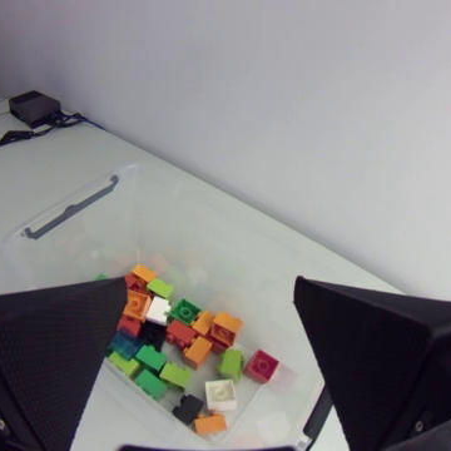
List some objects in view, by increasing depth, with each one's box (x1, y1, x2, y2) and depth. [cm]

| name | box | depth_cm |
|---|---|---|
| orange toy brick | [193, 413, 227, 435] | 23.4 |
| green toy brick | [134, 371, 168, 400] | 26.2 |
| white toy brick | [205, 380, 237, 412] | 27.1 |
| green toy brick | [108, 352, 139, 377] | 27.2 |
| green toy brick | [159, 362, 192, 388] | 27.4 |
| green toy brick | [135, 345, 167, 372] | 28.6 |
| green toy brick | [217, 348, 244, 382] | 29.7 |
| orange toy brick | [183, 337, 212, 370] | 30.3 |
| red toy brick | [244, 350, 279, 383] | 30.5 |
| orange toy brick | [209, 312, 242, 347] | 31.0 |
| orange toy brick | [123, 291, 150, 322] | 32.1 |
| orange toy brick | [192, 311, 214, 336] | 32.8 |
| white toy brick | [145, 296, 170, 326] | 33.4 |
| green toy brick | [168, 299, 200, 326] | 35.4 |
| green toy brick | [147, 278, 173, 299] | 35.9 |
| orange toy brick | [130, 264, 157, 283] | 37.2 |

